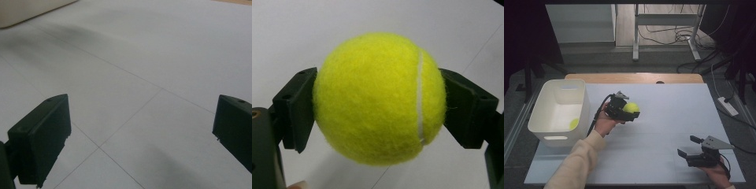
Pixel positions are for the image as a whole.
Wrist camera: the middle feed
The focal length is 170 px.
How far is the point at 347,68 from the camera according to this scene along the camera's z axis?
0.077m

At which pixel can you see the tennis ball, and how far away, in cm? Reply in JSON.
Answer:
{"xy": [379, 98], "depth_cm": 7.2}

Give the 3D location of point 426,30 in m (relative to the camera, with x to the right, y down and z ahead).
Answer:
(0.079, -0.106, 0.288)

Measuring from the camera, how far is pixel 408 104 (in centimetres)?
7.4

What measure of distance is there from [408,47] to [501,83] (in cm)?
25.5

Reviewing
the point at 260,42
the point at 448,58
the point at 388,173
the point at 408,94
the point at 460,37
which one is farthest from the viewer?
the point at 460,37

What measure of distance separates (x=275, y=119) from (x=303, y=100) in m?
0.016

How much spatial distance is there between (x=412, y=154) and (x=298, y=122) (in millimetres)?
57

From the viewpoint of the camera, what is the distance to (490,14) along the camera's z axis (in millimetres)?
352

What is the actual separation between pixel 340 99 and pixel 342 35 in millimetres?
186

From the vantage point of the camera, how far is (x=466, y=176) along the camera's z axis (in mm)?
195

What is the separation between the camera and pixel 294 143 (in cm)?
7.9

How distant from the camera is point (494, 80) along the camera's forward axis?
0.896 feet

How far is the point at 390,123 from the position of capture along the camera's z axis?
0.241ft

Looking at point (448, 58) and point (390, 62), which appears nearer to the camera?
point (390, 62)

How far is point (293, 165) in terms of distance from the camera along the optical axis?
0.155 m

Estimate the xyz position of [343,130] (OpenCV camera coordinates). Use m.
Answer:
(-0.016, 0.017, 0.079)

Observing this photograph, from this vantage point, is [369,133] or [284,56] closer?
[369,133]
